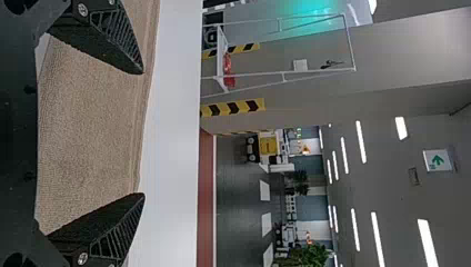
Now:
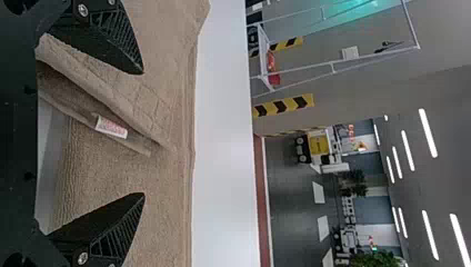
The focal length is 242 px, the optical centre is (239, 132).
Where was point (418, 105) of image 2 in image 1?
[355, 117]
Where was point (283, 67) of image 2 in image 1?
[239, 70]
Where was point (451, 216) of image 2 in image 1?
[372, 213]
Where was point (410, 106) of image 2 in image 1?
[348, 117]
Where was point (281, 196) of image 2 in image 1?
[228, 193]
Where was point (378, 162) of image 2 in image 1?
[320, 165]
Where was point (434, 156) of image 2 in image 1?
[364, 162]
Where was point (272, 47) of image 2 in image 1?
[230, 49]
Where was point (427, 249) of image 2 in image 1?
[352, 242]
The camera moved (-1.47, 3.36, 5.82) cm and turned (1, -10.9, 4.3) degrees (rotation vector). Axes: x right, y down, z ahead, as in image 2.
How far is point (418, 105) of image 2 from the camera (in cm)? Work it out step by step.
In image 1: (355, 117)
Lens distortion: small
Without the rotation = (355, 117) rotated by (-1, 10.9, -4.3) degrees = (416, 108)
Disparity in y = 108 − 105 = 3 px, too small to triangulate
Estimated depth ≈ 228.1 cm
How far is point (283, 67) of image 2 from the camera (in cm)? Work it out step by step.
In image 1: (239, 70)
Lens distortion: small
Without the rotation = (239, 70) rotated by (-1, 10.9, -4.3) degrees = (281, 72)
Disparity in y = 72 − 67 = 5 px, too small to triangulate
Estimated depth ≈ 232.3 cm
